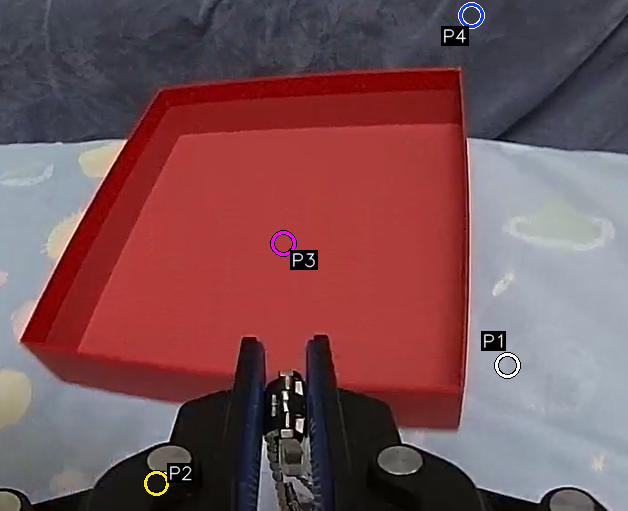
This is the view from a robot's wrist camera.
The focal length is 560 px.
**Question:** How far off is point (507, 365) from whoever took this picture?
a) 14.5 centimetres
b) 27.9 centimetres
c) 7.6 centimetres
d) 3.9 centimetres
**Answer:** b

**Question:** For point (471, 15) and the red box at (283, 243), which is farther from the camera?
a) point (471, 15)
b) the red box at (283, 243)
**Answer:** a

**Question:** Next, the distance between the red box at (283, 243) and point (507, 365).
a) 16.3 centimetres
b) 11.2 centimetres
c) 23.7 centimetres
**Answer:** a

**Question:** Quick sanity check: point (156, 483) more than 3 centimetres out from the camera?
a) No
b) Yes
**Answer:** b

